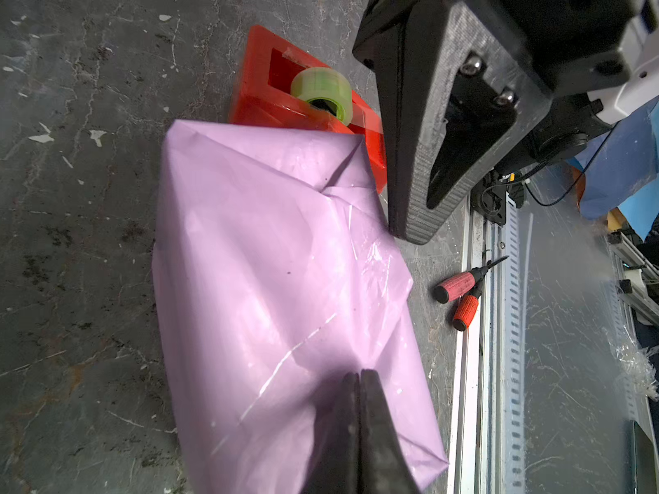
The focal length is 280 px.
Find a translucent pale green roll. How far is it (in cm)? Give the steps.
Pixel: (321, 87)
Edges: (297, 74), (352, 104)
Span in pixels = √((352 - 297)² + (104 - 74)²) = 63 px
Actual span ≈ 4.3 cm
Depth = focal length × actual span / span in pixels = 280 × 4.3 / 63 = 19.1 cm
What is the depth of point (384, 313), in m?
0.102
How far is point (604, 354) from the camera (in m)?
0.509
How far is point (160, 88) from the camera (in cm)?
20.8
